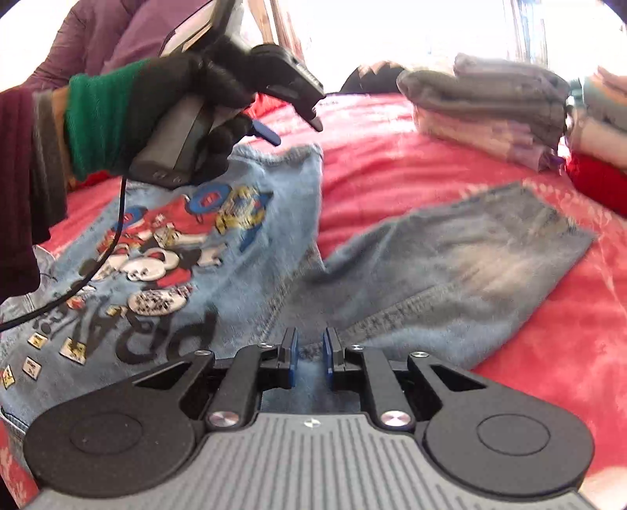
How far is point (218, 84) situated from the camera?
15.2 centimetres

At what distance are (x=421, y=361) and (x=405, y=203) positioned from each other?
195 mm

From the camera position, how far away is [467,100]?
31.3cm

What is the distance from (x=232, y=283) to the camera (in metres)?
0.204

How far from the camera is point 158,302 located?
0.186 m

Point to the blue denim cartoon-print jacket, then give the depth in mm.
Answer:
[204, 251], 246 mm

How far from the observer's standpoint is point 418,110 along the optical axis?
410 millimetres

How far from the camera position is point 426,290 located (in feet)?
0.566

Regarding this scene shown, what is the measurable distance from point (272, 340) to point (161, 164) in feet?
0.397

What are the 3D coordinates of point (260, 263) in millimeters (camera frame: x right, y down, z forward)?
(-36, -1, 214)

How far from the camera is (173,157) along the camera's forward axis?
14.9 cm

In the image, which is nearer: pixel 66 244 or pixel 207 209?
pixel 207 209

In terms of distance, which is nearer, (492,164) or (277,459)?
(277,459)

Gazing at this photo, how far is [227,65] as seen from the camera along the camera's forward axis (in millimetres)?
158

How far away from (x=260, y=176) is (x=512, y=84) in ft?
1.133

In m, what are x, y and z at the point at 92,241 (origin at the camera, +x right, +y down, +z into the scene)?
(-0.287, -0.031, 0.306)

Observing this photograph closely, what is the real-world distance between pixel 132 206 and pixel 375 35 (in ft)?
10.746

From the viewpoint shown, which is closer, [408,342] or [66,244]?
[408,342]
